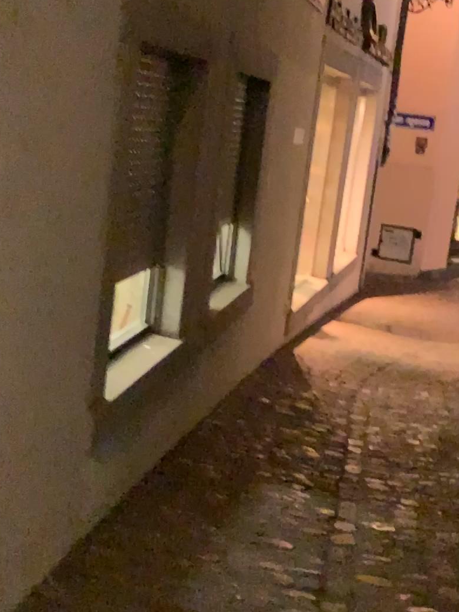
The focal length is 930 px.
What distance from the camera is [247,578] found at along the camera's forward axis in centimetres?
301

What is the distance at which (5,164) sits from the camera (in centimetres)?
213

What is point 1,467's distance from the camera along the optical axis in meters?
2.41

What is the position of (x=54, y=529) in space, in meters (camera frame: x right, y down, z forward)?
(-0.53, 0.68, 2.91)

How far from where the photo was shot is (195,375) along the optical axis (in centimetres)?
449

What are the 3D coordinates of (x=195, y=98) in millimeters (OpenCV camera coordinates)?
(-142, -858, 3831)

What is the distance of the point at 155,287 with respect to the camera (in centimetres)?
379

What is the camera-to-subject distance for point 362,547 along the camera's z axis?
3357mm

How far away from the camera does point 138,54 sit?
3254mm

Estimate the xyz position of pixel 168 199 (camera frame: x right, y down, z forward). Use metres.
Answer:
(-0.24, -0.43, 3.77)

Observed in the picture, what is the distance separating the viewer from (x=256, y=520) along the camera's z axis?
3.50 m

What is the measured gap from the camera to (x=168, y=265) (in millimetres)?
3878

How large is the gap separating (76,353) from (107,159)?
1.94 feet
